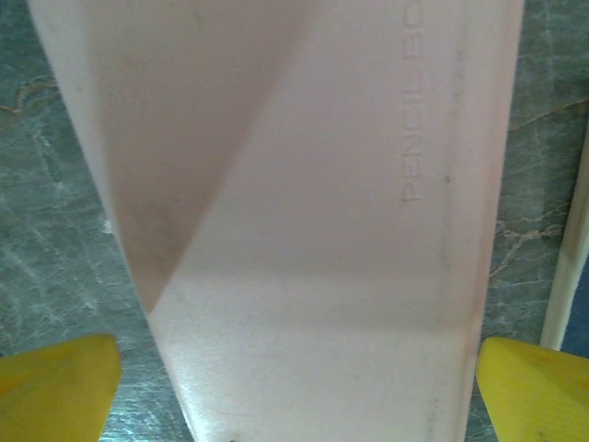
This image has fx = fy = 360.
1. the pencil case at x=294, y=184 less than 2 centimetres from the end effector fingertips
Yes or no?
No
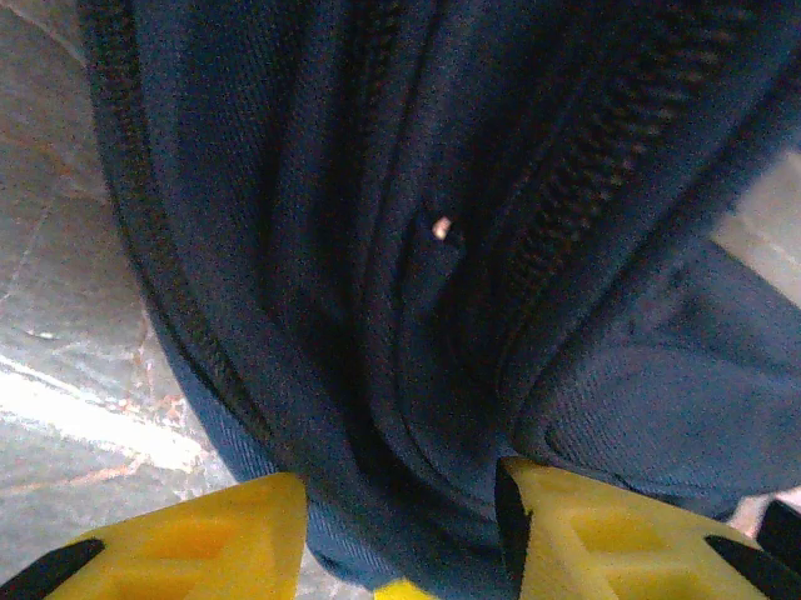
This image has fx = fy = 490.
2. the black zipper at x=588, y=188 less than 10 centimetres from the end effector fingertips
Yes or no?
Yes
